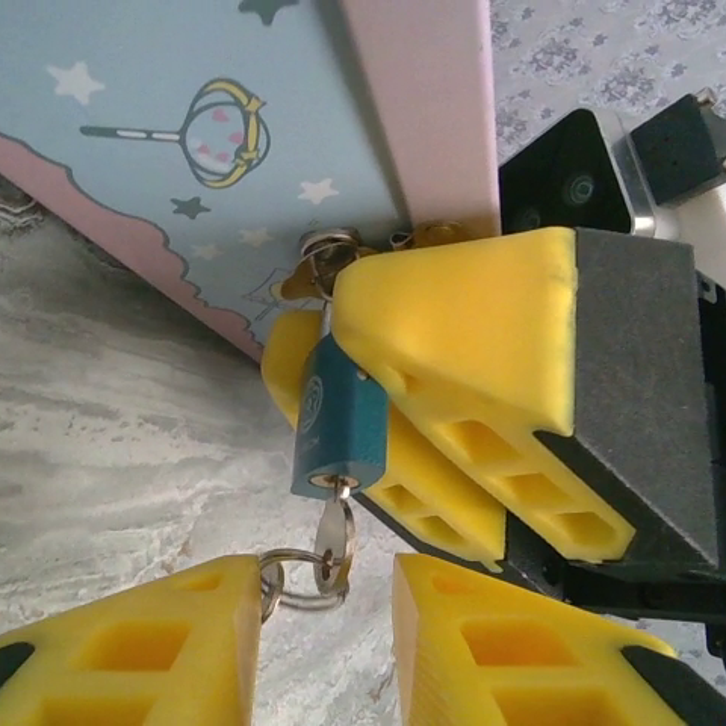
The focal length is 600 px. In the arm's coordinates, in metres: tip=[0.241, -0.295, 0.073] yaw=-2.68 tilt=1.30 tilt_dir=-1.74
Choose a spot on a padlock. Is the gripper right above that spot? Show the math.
Padlock: pixel (341, 431)
Where the gripper would land: (50, 592)
Gap right in the image ≈ -0.007 m (measured parallel to the ground, though from here the point appears right of the landing spot)
Gap up in the image ≈ 0.021 m
Image right, in the arm's axes = (cos(yaw), sin(yaw)) = (cos(-2.68), sin(-2.68)) = (-0.895, -0.445)
Image up, in the arm's axes = (-sin(yaw), cos(yaw)) = (0.445, -0.895)
Move = gap right × image right + gap up × image up = -0.007 × (-0.895, -0.445) + 0.021 × (0.445, -0.895) = (0.016, -0.016) m
Goal = tip + move = (0.241, -0.295) + (0.016, -0.016) = (0.257, -0.311) m
Length of the move = √(0.016² + (-0.016)²) = 0.023 m
Lined up (within 0.02 m)? 0.023 ≥ 0.02, so no
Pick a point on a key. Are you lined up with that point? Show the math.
Key: pixel (339, 530)
Where the gripper would land: (50, 592)
Gap right in the image ≈ -0.004 m
Gap up in the image ≈ 0.008 m
Image right, in the arm's axes = (cos(yaw), sin(yaw)) = (cos(-2.68), sin(-2.68)) = (-0.895, -0.445)
Image up, in the arm's axes = (-sin(yaw), cos(yaw)) = (0.445, -0.895)
Move = gap right × image right + gap up × image up = -0.004 × (-0.895, -0.445) + 0.008 × (0.445, -0.895) = (0.007, -0.005) m
Goal = tip + move = (0.241, -0.295) + (0.007, -0.005) = (0.248, -0.300) m
Length of the move = √(0.007² + (-0.005)²) = 0.009 m
Lined up (within 0.02 m)? 0.009 < 0.02, so yes
